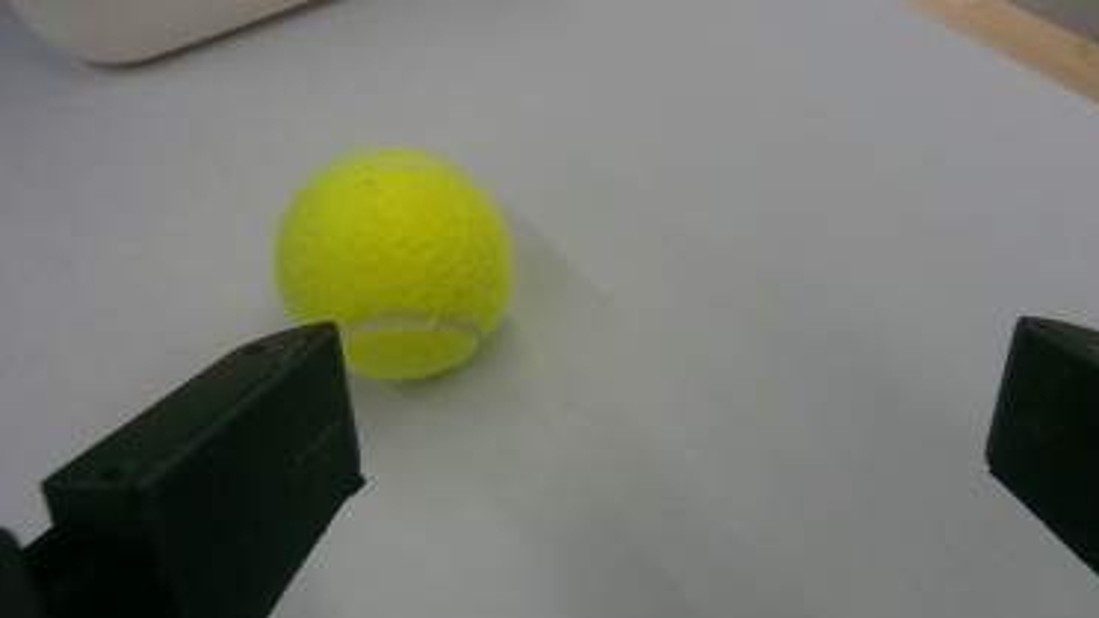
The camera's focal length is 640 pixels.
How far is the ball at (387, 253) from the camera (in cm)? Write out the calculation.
Real size ~ 6.2 cm
Edges: (307, 182), (483, 339)
Size in pixels = sqrt((483 - 307)**2 + (339 - 182)**2) = 236 px
Depth = focal length * real size / size in pixels = 640 * 6.2 / 236 = 16.8 cm
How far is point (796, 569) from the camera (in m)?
0.177
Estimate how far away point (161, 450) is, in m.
0.059
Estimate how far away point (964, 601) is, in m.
0.174
